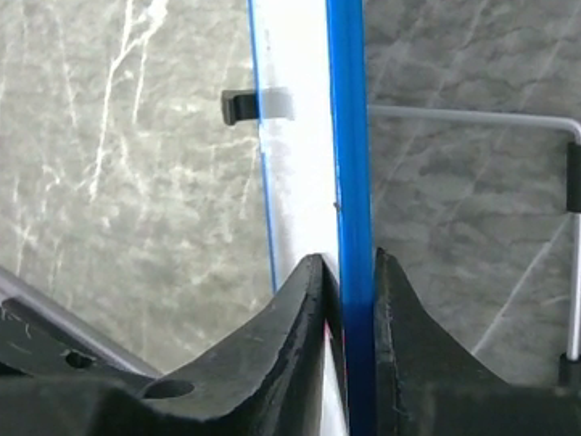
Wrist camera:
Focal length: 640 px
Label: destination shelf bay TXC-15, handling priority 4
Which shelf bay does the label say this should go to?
Bay TXC-15
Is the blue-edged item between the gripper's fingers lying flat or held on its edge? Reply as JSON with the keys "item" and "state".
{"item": "blue-edged item", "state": "held on its edge"}
The point at (477, 335) and the point at (573, 131): which is further from the camera?
the point at (477, 335)
The point at (190, 256) and the point at (398, 179): which of them is farther from the lens?
the point at (190, 256)
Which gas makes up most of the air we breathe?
Nitrogen
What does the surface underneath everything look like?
It is a grey, marble-patterned surface with pale veins running across it.
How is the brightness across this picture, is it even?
No, the left side looks brighter while the right side is darker.
Please report the distance between the lens and the spot @ (238, 106).
30.8 cm
